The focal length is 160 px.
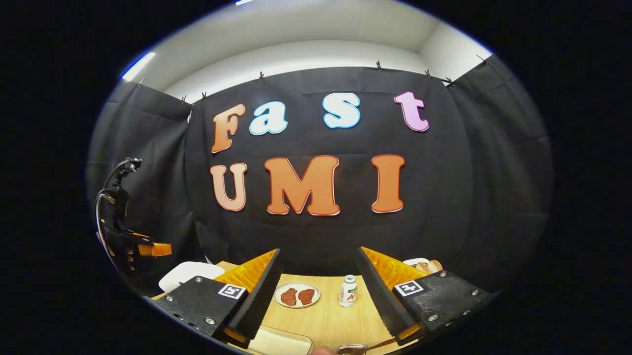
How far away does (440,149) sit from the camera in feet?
2.096

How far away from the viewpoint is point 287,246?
0.754m

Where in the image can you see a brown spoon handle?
(382, 342)

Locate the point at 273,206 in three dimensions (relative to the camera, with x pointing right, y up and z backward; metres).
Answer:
(-0.219, -0.143, -0.753)

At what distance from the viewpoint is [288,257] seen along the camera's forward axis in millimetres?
754

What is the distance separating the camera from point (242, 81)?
2.840ft

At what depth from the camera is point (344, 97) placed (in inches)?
27.98

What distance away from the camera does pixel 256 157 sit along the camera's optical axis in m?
0.759

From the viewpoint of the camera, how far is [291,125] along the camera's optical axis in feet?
2.423

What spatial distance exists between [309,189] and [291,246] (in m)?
0.359

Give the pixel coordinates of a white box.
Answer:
[278,342]

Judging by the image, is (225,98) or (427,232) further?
(225,98)

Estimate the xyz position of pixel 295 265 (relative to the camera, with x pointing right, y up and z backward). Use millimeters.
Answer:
(-124, -527, -749)

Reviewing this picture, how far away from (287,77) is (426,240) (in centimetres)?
131.2

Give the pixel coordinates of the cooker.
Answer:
[189,272]

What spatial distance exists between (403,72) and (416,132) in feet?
1.657

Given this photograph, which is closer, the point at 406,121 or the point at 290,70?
the point at 406,121

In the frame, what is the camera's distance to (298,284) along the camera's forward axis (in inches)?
22.65

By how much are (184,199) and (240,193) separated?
1.761ft
